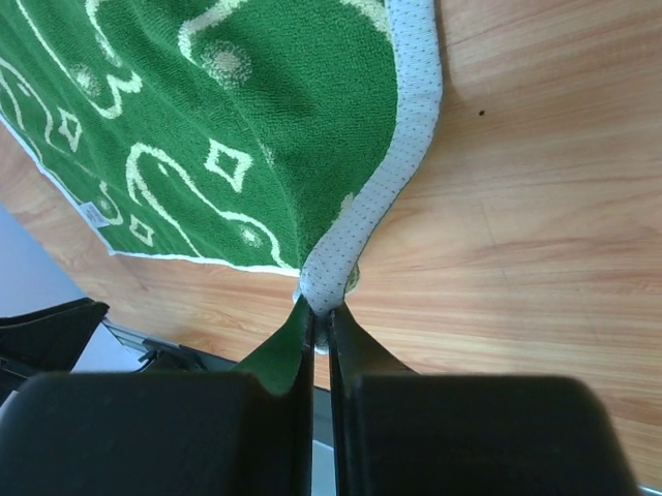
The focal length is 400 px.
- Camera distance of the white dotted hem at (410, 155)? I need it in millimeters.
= 150
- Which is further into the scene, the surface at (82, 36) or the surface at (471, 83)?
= surface at (82, 36)
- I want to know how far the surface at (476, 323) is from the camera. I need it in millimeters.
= 210
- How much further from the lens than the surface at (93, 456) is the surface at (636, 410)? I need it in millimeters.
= 155
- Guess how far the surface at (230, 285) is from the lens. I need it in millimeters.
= 357
